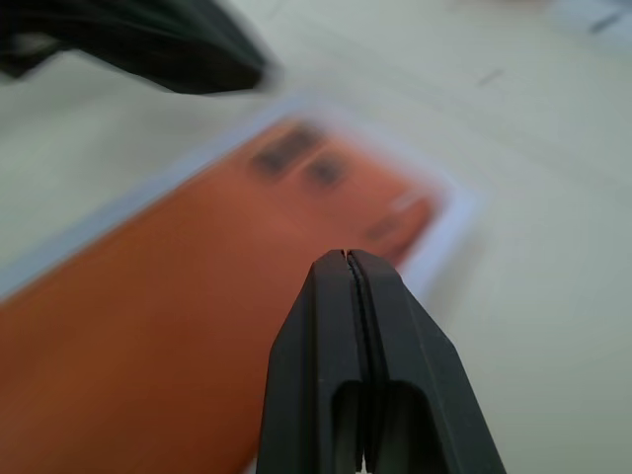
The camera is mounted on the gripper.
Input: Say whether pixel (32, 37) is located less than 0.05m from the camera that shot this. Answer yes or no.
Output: no
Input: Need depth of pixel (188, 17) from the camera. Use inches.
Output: 4.4in
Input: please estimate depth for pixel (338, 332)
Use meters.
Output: 0.065m
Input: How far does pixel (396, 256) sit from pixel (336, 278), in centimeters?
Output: 7.6cm
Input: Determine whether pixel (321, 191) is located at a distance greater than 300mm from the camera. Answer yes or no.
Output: no
